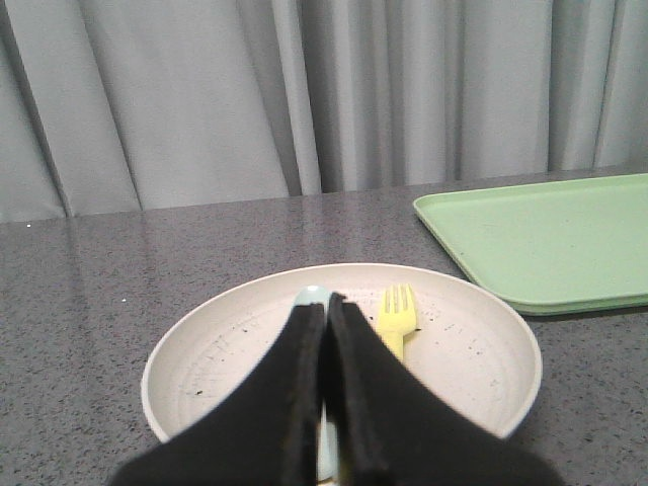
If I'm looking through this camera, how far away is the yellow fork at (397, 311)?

The camera is 12.6 in from the yellow fork at (397, 311).

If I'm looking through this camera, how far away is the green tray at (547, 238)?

The camera is 17.2 in from the green tray at (547, 238).

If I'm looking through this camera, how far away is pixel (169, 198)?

The camera is 25.5 in from pixel (169, 198).

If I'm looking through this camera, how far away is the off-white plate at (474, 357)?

The camera is 10.9 in from the off-white plate at (474, 357).

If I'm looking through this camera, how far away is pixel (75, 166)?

The camera is 24.3 in from pixel (75, 166).

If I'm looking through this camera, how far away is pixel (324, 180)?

The camera is 26.2 in from pixel (324, 180).

